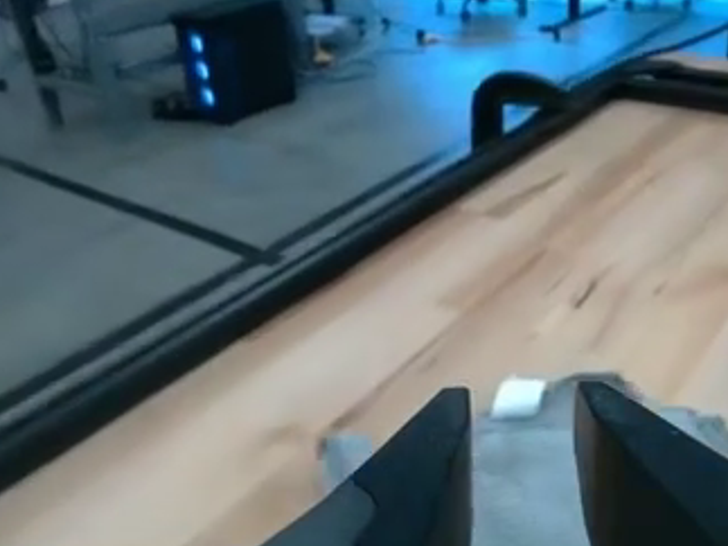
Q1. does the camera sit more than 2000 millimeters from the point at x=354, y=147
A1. yes

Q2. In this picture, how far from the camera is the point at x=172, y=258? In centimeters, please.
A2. about 245 centimeters

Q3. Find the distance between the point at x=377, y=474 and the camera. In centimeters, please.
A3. about 8 centimeters

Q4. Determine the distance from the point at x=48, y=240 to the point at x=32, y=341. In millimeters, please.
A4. about 665 millimeters

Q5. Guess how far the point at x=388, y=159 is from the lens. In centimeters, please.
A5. about 300 centimeters

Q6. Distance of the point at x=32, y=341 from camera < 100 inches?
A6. yes

